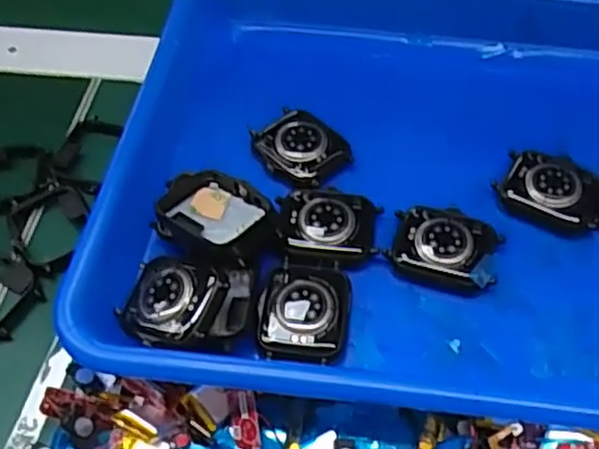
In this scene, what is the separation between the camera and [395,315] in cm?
29.1

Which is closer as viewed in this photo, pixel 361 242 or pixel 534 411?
pixel 534 411

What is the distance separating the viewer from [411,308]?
0.963 feet

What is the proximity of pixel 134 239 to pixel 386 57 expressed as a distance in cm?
17.4

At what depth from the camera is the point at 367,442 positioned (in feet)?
0.89

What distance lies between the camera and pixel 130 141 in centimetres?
31.9

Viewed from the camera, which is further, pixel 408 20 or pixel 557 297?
pixel 408 20

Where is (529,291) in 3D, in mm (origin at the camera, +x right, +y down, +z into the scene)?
(98, 29, 296)

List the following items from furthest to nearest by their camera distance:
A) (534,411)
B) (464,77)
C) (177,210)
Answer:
(464,77)
(177,210)
(534,411)

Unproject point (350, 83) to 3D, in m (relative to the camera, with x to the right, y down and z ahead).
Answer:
(0.028, -0.076, 0.373)

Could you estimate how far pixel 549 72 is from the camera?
15.05 inches

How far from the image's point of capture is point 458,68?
0.38m

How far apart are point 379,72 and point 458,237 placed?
12.0 cm

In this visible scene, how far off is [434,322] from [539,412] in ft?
0.17

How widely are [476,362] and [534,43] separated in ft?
0.66

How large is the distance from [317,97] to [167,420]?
0.18 metres

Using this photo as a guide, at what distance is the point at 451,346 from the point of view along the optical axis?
284 millimetres

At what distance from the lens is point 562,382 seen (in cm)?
27.3

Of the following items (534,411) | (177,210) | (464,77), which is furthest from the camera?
(464,77)

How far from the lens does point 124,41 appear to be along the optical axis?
46.8 centimetres

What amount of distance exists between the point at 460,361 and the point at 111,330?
0.14m

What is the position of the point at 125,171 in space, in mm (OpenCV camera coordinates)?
(-77, -24, 312)
